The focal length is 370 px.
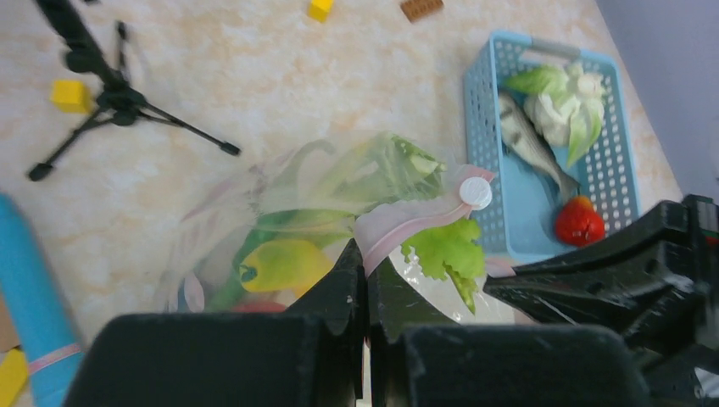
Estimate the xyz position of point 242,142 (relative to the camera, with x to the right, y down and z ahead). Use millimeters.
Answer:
(-147, -72, 435)

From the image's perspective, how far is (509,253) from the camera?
1.328 feet

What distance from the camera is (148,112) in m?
0.41

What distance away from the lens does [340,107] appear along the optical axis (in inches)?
18.85

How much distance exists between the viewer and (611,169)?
1.670ft

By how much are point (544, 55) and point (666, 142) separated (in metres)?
0.36

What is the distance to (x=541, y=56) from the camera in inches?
19.65

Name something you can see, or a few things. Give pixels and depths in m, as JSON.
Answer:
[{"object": "small black tripod", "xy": [102, 94], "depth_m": 0.339}, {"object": "fish", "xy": [533, 148], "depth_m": 0.510}, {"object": "red fruit", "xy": [580, 222], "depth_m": 0.492}]

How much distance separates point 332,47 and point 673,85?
601 mm

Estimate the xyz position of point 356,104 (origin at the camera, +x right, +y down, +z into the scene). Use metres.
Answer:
(-0.012, -0.131, 0.486)

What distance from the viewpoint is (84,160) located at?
0.39 metres

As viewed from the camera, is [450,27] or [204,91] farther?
[450,27]

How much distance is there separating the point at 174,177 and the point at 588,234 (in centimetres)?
52.4

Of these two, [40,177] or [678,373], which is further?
[40,177]

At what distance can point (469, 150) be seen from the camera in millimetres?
508

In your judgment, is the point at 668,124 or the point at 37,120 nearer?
the point at 37,120

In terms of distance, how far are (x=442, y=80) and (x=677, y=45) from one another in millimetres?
436

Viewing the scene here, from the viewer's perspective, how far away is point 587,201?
0.51 meters
